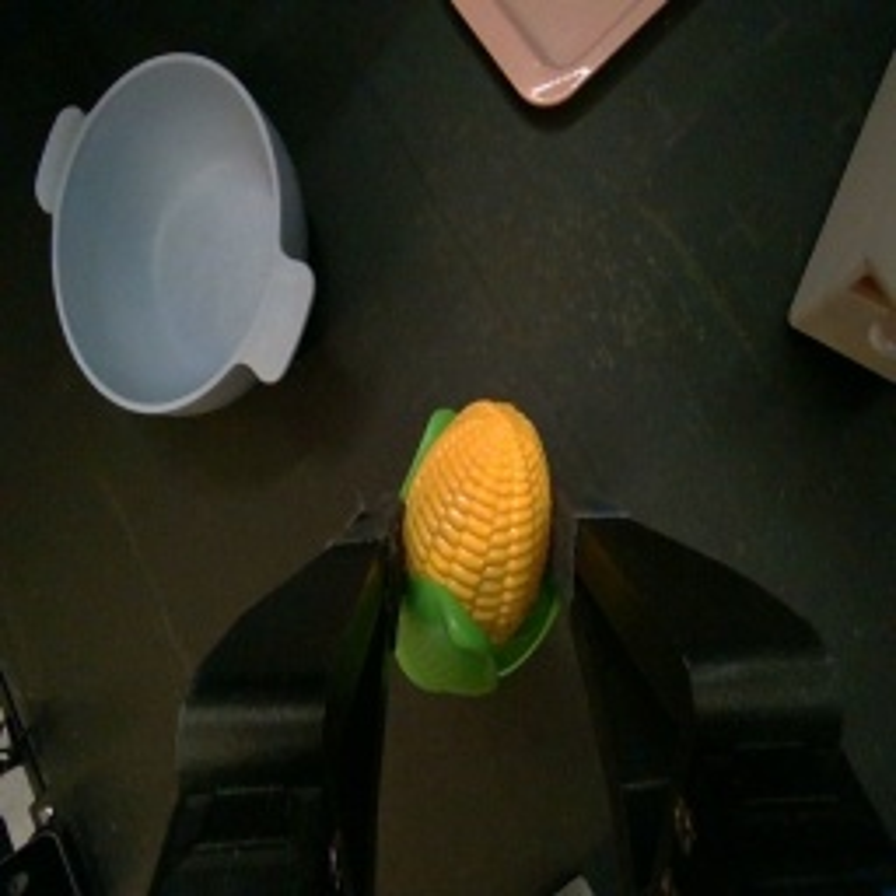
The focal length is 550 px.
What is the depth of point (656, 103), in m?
0.263
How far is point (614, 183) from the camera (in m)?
0.266
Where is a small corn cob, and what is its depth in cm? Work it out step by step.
Pixel: (477, 519)
Edges: (404, 523), (547, 523)
Apparent size = 547 - 404 = 143 px
Real size: about 3.3 cm
Depth = focal length * real size / apparent size = 550 * 3.3 / 143 = 12.7 cm
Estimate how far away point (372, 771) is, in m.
0.107
